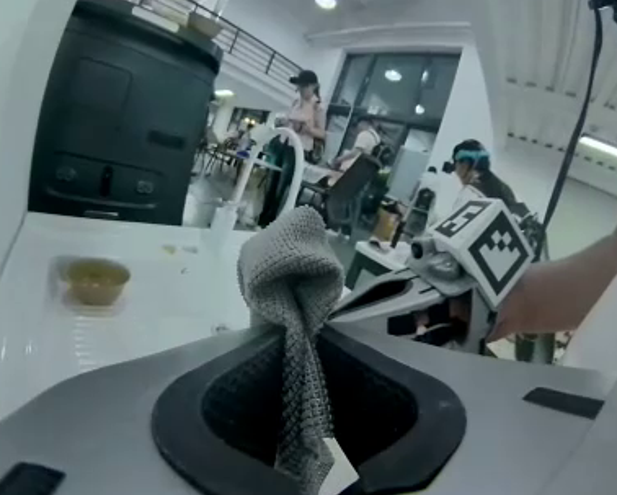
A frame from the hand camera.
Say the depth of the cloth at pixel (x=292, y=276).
10.4cm.
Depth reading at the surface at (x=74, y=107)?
40.8cm.
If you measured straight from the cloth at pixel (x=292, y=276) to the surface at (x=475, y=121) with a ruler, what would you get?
471.4cm.
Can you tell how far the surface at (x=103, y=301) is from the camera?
35.6cm.
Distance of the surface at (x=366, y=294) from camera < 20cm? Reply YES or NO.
NO.
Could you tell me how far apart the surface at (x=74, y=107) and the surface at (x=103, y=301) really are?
51.0cm.
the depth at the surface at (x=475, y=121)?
331.7cm.
